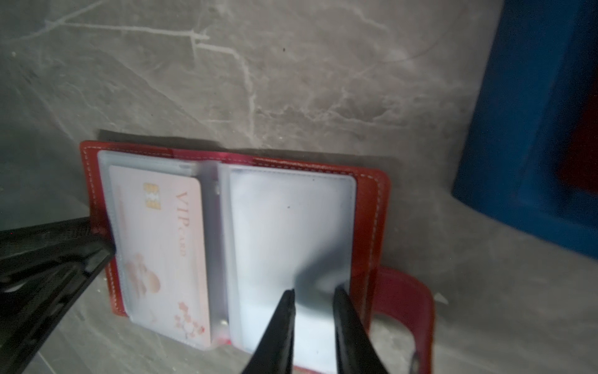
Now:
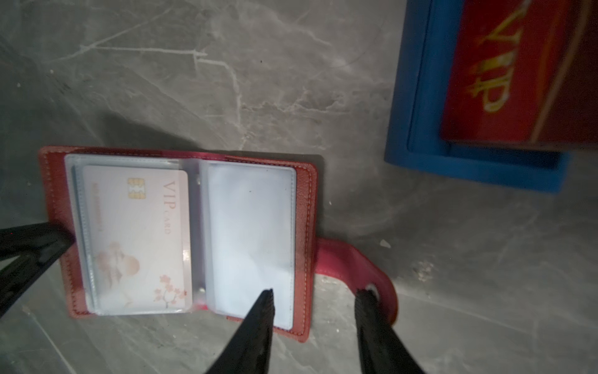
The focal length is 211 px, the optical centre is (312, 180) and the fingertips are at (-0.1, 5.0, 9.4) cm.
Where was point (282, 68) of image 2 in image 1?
[314, 61]
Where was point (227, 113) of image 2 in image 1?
[237, 119]
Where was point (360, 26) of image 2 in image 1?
[433, 3]
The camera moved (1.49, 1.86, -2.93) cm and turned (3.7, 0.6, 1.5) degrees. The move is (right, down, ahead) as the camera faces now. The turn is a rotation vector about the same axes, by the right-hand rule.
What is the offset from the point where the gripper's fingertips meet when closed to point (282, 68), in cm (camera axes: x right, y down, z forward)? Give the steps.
Match in image 1: (314, 61)
Lens distortion: small
With the camera's turn undone = (314, 61) rotated by (-3.7, -0.6, -1.5) degrees = (309, 78)
Parallax in x = 309 - 282 = 27 px
Pixels from centre = 309 - 312 = -3 px
Depth = (focal length · move right - pixels from centre · move ahead) / parallax = (211 · 1.49 - (-3) · (-2.93)) / 27 = (314.39 - 8.79) / 27 = 305.6 / 27 = 11.3 cm
Right of the camera ≈ -1.6 cm
Down from the camera ≈ -5.6 cm
Offset = (right, down, depth) - fingertips = (-1.6, -5.6, 11.3) - (-0.1, 5.0, 9.4) = (-1.5, -10.6, 1.9) cm
Between the fingers? no
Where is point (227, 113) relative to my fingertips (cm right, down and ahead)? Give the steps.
Match in image 1: (237, 119)
Lens distortion: small
With the camera's turn undone = (237, 119) rotated by (-3.7, -0.6, -1.5) degrees = (234, 135)
Parallax in y = 135 - 113 = 22 px
Pixels from centre = 135 - 180 = -45 px
Depth = (focal length · move down - pixels from centre · move ahead) / parallax = (211 · 1.86 - (-45) · (-2.93)) / 22 = (392.46 - 131.85) / 22 = 260.61 / 22 = 11.8 cm
Right of the camera ≈ -4.8 cm
Down from the camera ≈ -3.5 cm
Offset = (right, down, depth) - fingertips = (-4.8, -3.5, 11.8) - (-0.1, 5.0, 9.4) = (-4.7, -8.5, 2.4) cm
Between the fingers? no
